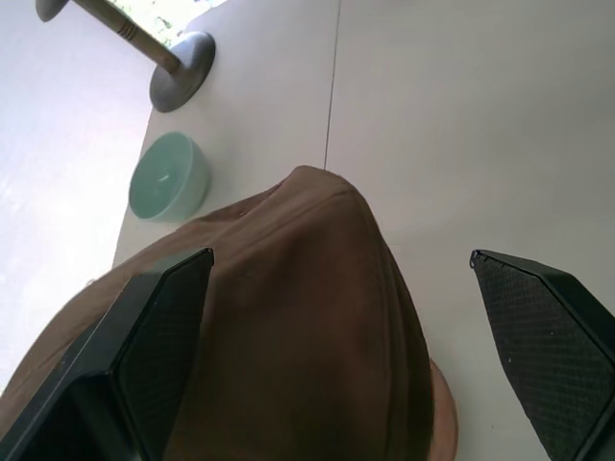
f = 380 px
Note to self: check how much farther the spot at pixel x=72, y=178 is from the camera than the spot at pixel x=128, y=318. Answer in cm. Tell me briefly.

Something like 60.6 cm.

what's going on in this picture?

a brown cloth is draped over something between two dark gripper fingers, with a pale green cup and a round-based stand further back on a light tabletop.

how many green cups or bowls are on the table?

there's just one.

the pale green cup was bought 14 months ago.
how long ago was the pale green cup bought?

it was bought 14 months ago.

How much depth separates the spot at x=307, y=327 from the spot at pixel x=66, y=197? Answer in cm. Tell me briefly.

It's 55.8 cm deeper.

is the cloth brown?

yes, it's brown

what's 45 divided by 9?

it's 5

